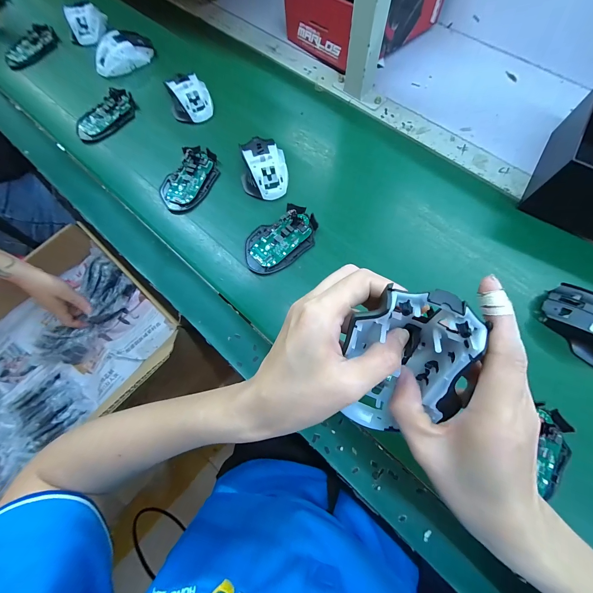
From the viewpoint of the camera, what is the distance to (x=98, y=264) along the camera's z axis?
58.6cm

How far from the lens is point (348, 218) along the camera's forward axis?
1.334 feet

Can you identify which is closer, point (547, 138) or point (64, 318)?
point (547, 138)

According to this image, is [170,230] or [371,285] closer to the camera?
[371,285]

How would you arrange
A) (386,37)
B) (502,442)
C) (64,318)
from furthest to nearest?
(64,318) > (386,37) > (502,442)

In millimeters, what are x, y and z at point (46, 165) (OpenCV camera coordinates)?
(-416, -218, 447)

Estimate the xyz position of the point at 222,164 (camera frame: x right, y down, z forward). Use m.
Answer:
(-0.121, -0.216, 0.438)

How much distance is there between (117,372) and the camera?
54.2 centimetres

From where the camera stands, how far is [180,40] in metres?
0.555

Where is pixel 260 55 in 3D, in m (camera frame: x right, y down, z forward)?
(-0.072, -0.476, 0.531)

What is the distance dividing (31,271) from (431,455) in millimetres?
682

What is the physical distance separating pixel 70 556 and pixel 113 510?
111.2 cm

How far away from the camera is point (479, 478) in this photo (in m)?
0.143

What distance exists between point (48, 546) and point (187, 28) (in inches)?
32.89

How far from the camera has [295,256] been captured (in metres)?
0.379

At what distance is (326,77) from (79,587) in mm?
702

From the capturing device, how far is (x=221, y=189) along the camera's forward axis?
1.388 feet

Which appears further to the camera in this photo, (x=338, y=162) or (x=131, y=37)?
(x=131, y=37)

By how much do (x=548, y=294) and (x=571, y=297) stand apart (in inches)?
0.84

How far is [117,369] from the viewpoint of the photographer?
0.543 metres

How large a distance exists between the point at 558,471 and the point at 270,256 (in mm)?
402

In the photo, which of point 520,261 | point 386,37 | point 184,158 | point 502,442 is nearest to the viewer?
point 502,442

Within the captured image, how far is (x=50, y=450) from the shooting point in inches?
8.50
